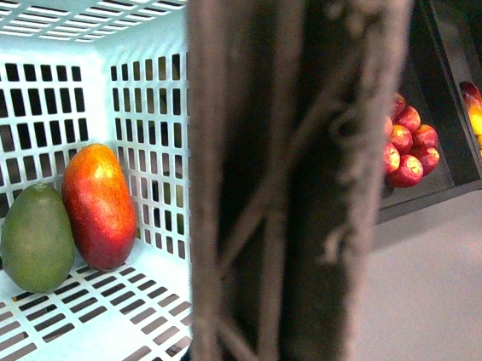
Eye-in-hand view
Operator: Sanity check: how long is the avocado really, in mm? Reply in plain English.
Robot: At full length, the avocado measures close to 86 mm.
